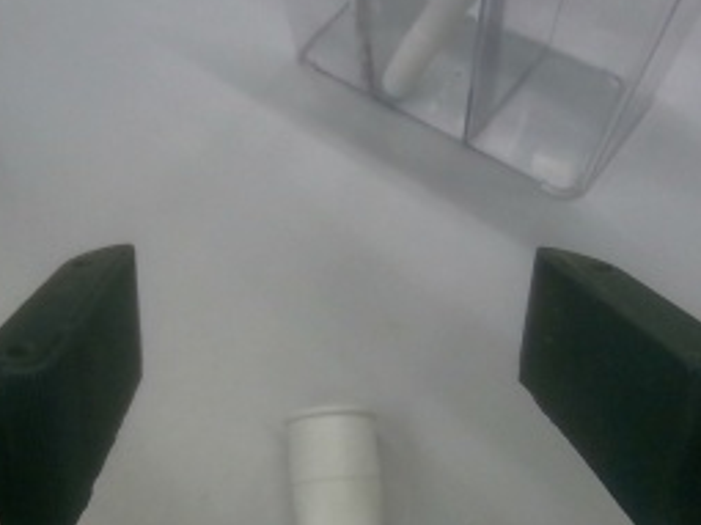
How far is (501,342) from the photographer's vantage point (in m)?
0.192

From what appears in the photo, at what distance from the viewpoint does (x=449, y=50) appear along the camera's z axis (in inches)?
7.34

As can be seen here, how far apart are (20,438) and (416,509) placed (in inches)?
5.22

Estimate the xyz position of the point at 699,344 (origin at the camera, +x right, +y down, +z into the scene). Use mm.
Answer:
(40, 9, 75)

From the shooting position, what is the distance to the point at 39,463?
0.208 ft

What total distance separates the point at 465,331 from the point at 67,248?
5.83 inches

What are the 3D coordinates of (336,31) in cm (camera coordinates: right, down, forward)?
(-0.5, -8.4, 21.6)

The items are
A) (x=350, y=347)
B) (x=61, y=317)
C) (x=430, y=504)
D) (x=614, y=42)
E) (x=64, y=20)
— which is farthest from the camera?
(x=64, y=20)

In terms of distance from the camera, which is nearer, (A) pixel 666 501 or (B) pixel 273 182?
(A) pixel 666 501

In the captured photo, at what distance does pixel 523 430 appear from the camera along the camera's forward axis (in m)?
0.180

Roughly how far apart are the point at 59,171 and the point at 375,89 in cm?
13.3

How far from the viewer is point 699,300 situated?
0.194m

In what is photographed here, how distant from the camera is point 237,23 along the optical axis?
264 mm

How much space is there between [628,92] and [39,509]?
16.2 centimetres

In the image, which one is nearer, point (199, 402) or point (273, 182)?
point (199, 402)

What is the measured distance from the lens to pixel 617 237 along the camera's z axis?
0.205 metres

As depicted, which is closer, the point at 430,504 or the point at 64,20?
the point at 430,504

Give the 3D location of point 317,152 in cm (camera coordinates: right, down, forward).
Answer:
(-1.3, -4.2, 22.9)

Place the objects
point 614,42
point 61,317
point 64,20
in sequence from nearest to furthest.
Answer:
point 61,317
point 614,42
point 64,20

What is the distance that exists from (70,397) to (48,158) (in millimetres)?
205

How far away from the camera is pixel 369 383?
189 mm

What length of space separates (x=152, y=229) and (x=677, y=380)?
0.607 feet

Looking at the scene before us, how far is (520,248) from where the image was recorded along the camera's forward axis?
20.6cm
